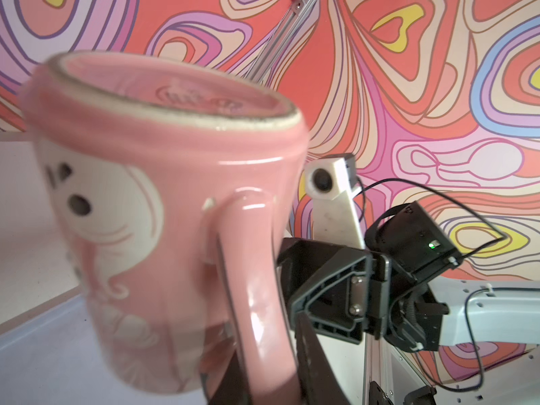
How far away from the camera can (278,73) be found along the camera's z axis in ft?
2.158

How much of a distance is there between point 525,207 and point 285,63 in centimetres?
67.4

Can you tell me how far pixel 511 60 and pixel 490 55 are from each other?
0.124 ft

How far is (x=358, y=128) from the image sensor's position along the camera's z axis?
60.0 cm

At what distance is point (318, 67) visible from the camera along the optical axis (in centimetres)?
60.9

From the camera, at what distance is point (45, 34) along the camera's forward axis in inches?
12.26

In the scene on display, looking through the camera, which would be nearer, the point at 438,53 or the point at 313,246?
the point at 313,246

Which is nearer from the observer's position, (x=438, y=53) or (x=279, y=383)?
(x=279, y=383)

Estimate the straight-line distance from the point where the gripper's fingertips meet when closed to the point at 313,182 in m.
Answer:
0.134

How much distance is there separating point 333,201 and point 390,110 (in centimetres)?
48.2

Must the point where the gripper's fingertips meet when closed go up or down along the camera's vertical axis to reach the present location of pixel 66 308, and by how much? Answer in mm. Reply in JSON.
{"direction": "down", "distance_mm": 59}

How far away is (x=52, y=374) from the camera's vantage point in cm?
22.6

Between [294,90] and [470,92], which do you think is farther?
[294,90]

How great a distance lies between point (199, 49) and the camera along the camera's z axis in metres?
0.498

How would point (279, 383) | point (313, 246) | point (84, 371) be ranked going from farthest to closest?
point (84, 371), point (313, 246), point (279, 383)

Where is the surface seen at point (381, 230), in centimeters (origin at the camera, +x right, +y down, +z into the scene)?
(12.5, 2.9, 25.0)

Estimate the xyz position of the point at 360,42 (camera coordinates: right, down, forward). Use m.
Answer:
(0.228, -0.377, 0.553)

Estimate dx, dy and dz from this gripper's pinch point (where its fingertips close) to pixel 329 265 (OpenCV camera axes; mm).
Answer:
(43, -6, 74)

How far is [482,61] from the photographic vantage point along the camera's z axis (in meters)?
0.465

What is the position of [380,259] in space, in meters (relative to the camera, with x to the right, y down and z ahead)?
(0.093, 0.044, 0.187)

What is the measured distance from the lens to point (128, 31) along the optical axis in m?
0.377

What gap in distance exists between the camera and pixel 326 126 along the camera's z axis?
0.635 meters

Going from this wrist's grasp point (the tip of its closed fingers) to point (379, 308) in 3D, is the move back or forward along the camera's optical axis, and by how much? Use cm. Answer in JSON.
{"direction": "forward", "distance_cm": 8.5}

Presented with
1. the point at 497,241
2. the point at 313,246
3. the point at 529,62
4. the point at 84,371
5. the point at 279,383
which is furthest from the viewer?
the point at 497,241

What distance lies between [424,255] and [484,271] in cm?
51.6

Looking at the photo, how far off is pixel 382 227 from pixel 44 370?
361 mm

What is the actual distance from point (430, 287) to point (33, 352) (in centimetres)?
42.9
